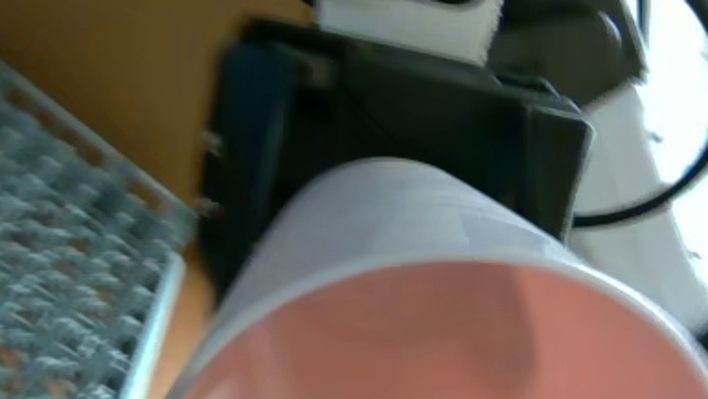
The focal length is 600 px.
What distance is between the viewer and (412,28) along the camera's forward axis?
0.189 meters

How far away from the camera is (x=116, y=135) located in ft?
2.810

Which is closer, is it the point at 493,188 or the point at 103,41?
the point at 493,188

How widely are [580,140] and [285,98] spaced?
83mm

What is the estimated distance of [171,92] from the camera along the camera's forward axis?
84.2cm

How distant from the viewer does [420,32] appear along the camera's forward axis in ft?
0.622

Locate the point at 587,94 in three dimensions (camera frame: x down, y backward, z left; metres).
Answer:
(-0.043, -0.268, -0.097)

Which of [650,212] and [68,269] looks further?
[68,269]

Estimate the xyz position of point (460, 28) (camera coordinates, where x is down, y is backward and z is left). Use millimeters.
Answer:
(-51, -188, -31)

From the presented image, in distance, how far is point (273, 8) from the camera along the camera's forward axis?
816 millimetres

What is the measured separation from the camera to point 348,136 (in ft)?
0.565

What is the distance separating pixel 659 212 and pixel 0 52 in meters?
0.831

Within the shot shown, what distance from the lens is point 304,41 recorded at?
6.82 inches

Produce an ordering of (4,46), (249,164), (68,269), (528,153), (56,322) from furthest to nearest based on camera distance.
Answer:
(4,46) > (68,269) > (56,322) > (528,153) > (249,164)

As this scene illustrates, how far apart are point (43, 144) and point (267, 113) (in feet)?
2.188

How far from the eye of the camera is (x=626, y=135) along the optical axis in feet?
1.025

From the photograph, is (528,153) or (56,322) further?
(56,322)

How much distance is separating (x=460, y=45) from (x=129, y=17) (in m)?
0.726

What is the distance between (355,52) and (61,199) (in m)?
0.623

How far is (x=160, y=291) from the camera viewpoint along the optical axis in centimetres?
72.9

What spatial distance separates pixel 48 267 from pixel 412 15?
579 millimetres

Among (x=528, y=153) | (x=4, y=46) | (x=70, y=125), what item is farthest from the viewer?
(x=4, y=46)

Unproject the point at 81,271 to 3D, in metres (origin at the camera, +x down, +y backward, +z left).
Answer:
(0.082, -0.656, 0.315)
